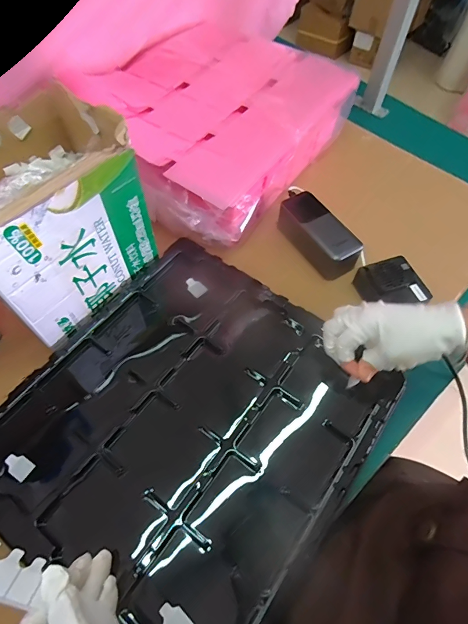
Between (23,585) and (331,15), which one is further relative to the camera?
(331,15)

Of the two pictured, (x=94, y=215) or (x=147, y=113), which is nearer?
(x=94, y=215)

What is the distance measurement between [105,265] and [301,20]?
7.942ft

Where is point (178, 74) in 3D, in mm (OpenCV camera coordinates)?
(-83, -356, 575)

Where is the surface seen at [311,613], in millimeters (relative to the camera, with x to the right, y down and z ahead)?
(61, 239, 304)

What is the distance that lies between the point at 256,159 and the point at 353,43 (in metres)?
2.13

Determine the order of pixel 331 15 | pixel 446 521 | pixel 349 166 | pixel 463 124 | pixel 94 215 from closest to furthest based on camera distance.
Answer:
pixel 446 521 < pixel 94 215 < pixel 349 166 < pixel 463 124 < pixel 331 15

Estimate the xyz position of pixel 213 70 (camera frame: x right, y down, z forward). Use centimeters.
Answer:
(-3.1, -36.6, 58.1)

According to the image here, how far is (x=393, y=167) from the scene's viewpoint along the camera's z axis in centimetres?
65.6

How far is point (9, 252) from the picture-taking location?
333mm

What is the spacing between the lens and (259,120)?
53.0 cm

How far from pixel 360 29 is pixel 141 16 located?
1.92 meters

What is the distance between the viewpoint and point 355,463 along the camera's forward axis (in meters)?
0.38

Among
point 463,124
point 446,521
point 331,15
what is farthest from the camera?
point 331,15

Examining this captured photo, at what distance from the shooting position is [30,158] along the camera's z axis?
44.4 centimetres

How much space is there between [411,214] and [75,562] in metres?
0.62

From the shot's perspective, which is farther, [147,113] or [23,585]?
[147,113]

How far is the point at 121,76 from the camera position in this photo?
55.9 centimetres

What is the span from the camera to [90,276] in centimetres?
43.5

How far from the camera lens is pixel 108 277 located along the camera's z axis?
1.509ft

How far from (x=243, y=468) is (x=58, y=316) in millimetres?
258

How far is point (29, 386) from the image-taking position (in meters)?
0.41

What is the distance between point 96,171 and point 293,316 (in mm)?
272
